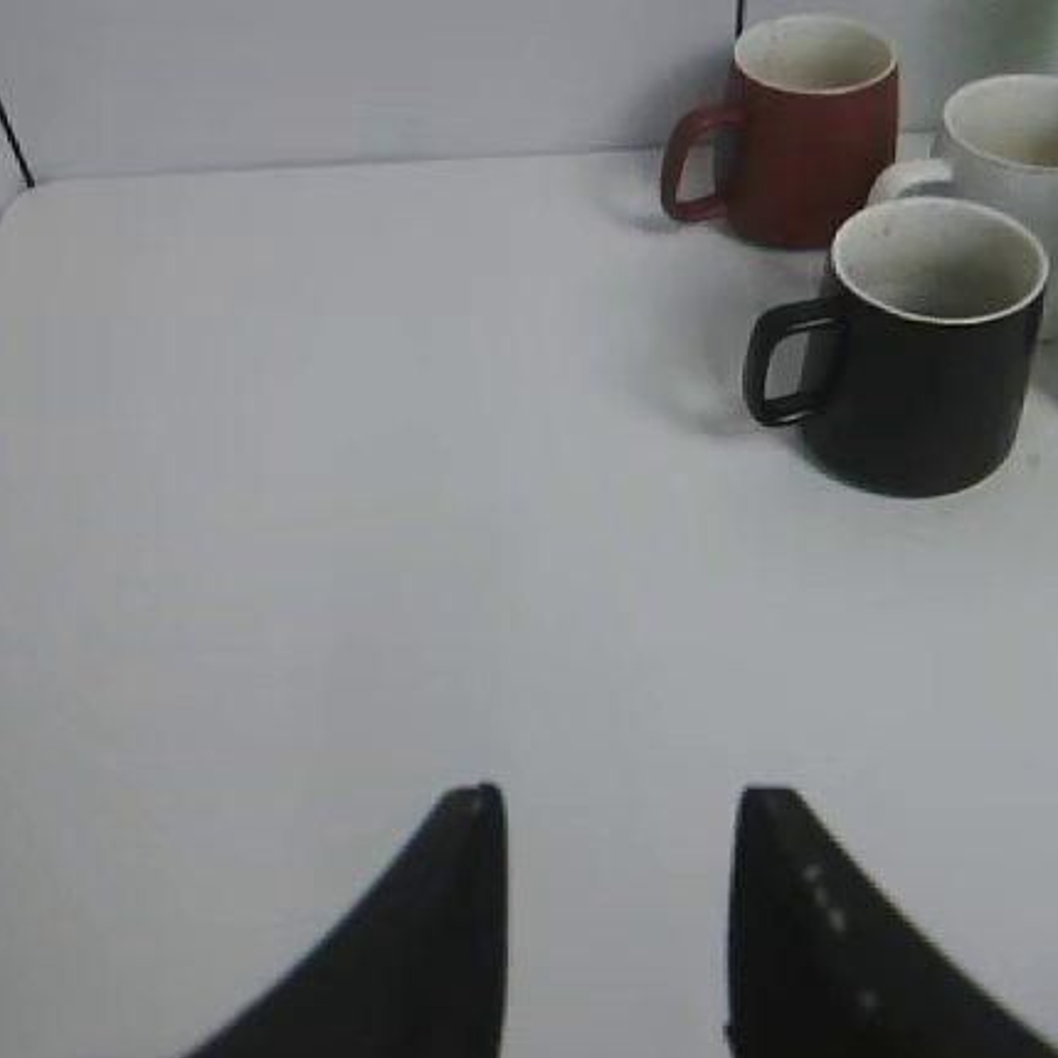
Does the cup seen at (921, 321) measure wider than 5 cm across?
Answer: yes
